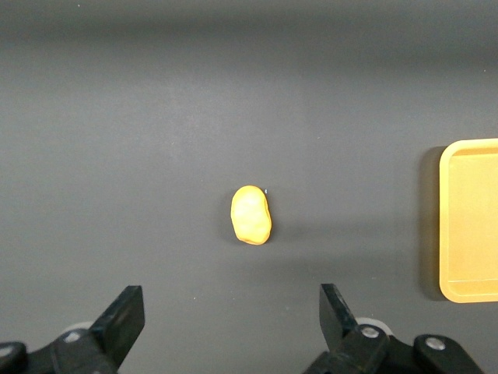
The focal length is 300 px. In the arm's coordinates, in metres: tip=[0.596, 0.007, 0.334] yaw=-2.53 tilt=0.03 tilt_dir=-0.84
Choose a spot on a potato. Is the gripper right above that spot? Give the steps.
Potato: pixel (251, 220)
Going straight down, the gripper lands at: (245, 221)
Gap right in the image ~ 0.008 m
Gap up in the image ~ 0.001 m
Image right, in the arm's axes = (cos(yaw), sin(yaw)) = (cos(-2.53), sin(-2.53)) = (-0.819, -0.574)
Image up, in the arm's axes = (-sin(yaw), cos(yaw)) = (0.574, -0.819)
Move = gap right * image right + gap up * image up = 0.008 * (-0.819, -0.574) + 0.001 * (0.574, -0.819) = (-0.006, -0.005) m
New position = tip + move = (0.596, 0.007) + (-0.006, -0.005) = (0.590, 0.002) m
Length of the move = sqrt((-0.006)**2 + (-0.005)**2) = 0.008 m
Lined up (within 0.02 m)? 0.008 < 0.02, so yes
